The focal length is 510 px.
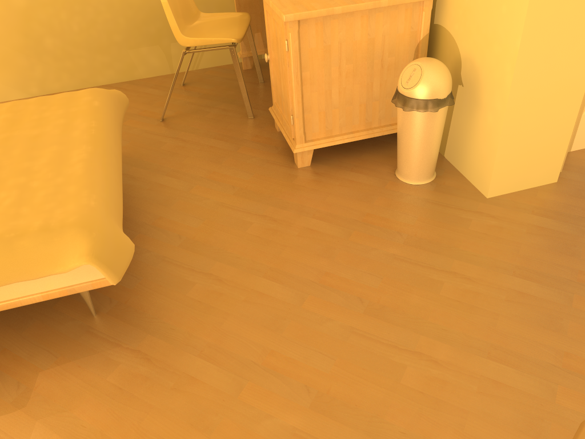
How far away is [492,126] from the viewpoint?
200cm

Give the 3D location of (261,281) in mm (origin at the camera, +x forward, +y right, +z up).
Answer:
(1842, -113, -225)

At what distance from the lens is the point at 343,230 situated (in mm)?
2040

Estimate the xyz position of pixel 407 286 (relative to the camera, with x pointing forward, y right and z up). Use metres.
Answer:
(1.78, 0.40, -0.23)

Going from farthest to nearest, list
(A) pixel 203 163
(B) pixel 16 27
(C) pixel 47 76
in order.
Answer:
1. (C) pixel 47 76
2. (B) pixel 16 27
3. (A) pixel 203 163

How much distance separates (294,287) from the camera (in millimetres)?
1809

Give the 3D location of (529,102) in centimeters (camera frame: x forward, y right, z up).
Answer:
(190, 89, 44)

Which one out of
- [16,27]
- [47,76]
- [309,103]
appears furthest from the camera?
[47,76]

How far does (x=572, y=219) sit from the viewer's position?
200cm

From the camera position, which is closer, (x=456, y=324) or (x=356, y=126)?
(x=456, y=324)

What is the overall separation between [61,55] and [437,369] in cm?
296

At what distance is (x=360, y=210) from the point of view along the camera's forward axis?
214 cm

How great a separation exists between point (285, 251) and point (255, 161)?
696mm

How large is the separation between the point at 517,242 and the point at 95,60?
9.11ft

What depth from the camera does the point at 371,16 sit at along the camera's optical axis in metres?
2.11

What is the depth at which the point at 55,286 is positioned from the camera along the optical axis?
1574mm

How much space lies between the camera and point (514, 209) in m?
2.08

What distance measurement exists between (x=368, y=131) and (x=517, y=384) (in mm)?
1341

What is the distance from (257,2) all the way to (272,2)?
118 cm

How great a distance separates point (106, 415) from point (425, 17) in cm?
193

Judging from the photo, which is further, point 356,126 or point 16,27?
point 16,27

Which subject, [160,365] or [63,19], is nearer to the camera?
[160,365]

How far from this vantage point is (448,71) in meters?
2.00
